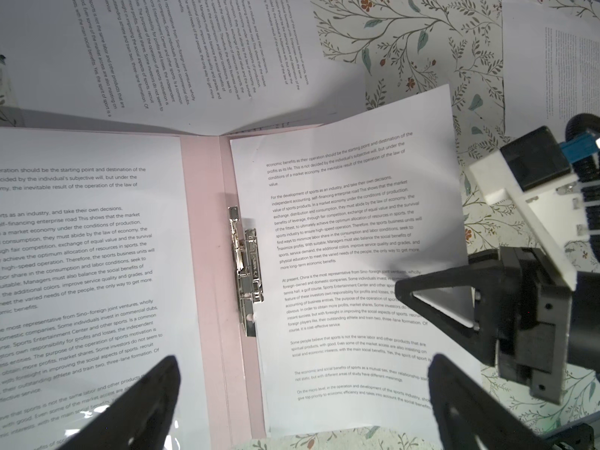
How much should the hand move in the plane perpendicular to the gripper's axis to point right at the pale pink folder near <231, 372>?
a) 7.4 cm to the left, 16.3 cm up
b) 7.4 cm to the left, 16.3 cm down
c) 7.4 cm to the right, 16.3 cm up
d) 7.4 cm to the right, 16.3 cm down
b)
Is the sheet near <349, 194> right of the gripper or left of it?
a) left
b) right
b)
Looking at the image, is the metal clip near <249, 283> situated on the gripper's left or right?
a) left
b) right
a)
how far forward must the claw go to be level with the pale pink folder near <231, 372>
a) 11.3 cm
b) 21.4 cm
a)
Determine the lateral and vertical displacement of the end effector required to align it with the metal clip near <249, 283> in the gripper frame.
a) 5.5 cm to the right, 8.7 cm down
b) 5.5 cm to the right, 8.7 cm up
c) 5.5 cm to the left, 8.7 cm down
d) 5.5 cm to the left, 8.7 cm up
c)
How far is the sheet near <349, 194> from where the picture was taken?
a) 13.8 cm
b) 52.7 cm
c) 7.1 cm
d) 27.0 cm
d)
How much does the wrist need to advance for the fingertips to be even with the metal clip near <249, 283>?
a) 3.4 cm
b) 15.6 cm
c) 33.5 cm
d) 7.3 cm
b)
